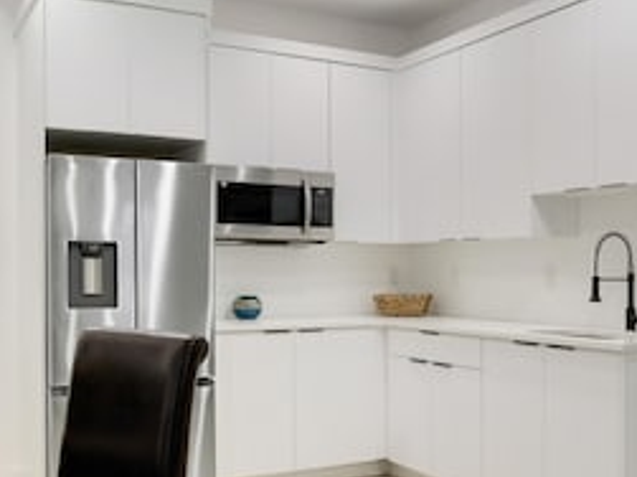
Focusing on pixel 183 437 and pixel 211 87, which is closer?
pixel 183 437

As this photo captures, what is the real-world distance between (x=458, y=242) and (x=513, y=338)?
1.49 meters

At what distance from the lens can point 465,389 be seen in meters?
4.06

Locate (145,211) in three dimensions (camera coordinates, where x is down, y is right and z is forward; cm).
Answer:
(-12, -82, 397)

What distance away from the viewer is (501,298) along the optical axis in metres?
4.82

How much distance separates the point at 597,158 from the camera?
3.74 meters

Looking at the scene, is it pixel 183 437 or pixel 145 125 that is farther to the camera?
pixel 145 125

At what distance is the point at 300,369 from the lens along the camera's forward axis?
4457 mm

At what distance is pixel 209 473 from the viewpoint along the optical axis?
4030 mm

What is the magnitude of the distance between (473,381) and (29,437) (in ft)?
7.23

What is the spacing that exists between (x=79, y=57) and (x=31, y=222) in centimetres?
81

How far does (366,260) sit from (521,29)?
1.84 m

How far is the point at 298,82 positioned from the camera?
487 centimetres

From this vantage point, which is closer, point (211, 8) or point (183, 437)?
point (183, 437)

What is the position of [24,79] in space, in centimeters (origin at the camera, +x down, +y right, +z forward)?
(-79, -148, 426)

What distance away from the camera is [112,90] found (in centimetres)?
408

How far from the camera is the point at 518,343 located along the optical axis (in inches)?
147

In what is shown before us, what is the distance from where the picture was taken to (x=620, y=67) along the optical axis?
3.64 meters

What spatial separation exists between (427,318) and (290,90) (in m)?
1.62

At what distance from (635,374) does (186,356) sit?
2090 mm

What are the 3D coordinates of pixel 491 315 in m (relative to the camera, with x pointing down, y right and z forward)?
(0.46, 1.02, 4.90)
